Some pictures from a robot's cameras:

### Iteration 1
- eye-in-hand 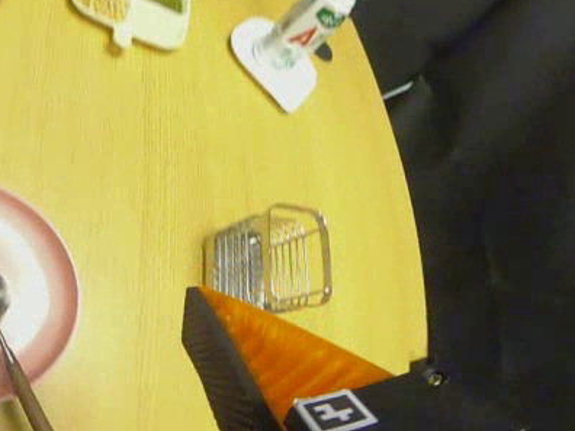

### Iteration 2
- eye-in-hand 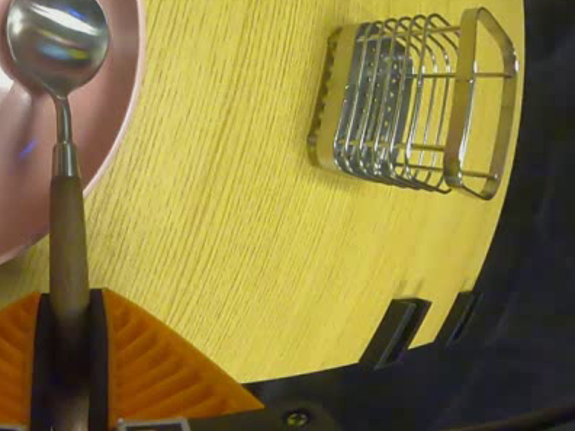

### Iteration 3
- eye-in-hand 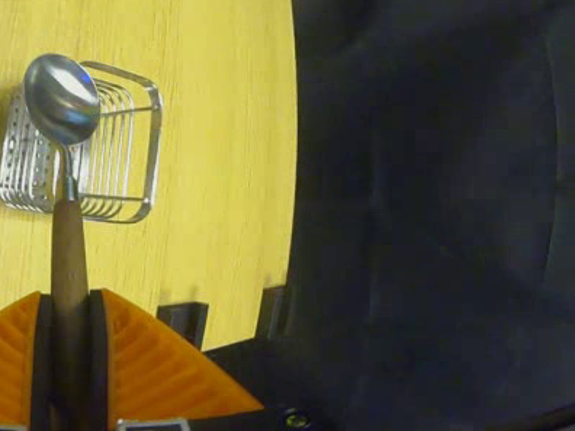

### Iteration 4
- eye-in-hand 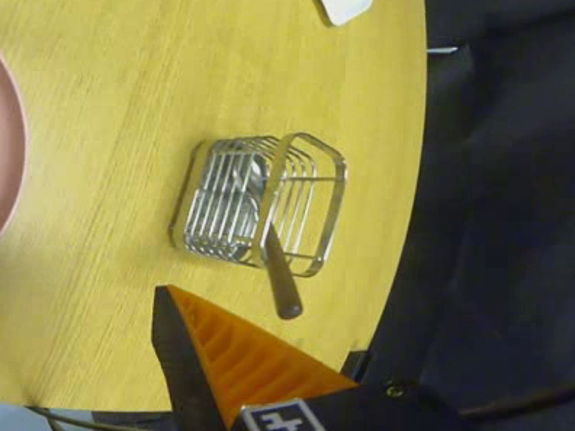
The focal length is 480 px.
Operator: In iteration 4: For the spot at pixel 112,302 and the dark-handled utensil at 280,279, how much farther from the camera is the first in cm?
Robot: Looks like 6.9 centimeters.
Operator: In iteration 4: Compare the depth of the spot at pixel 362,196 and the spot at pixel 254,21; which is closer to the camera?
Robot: The spot at pixel 254,21, it seems.
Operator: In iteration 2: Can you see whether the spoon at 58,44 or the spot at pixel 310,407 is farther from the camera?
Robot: It would be the spoon at 58,44.
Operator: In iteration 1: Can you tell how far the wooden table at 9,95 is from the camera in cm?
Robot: About 38.6 centimeters from the camera.
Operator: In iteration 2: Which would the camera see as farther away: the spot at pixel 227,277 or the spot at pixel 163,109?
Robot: The spot at pixel 227,277 is more distant.
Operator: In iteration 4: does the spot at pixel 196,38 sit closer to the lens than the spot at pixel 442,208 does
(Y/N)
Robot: Y
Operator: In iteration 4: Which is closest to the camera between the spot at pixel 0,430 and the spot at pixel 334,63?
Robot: Looks like the spot at pixel 334,63.
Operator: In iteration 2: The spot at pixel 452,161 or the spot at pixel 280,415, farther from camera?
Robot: That's the spot at pixel 452,161.
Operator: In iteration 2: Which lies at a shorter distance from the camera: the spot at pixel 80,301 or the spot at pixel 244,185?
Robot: The spot at pixel 80,301 is in front.
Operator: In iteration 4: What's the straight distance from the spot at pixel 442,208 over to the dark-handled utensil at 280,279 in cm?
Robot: Around 76.8 centimeters, point to point.
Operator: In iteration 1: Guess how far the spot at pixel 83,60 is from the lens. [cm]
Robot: Depth: 46.4 centimeters.
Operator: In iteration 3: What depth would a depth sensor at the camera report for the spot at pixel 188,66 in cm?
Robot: Roughly 46.7 centimeters from the viewpoint.
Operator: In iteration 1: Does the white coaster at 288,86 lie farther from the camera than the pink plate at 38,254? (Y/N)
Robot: Y
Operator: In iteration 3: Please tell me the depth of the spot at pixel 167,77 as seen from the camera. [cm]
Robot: Roughly 44.3 centimeters from the viewpoint.
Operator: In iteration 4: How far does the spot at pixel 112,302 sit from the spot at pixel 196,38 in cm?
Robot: About 26.2 centimeters.
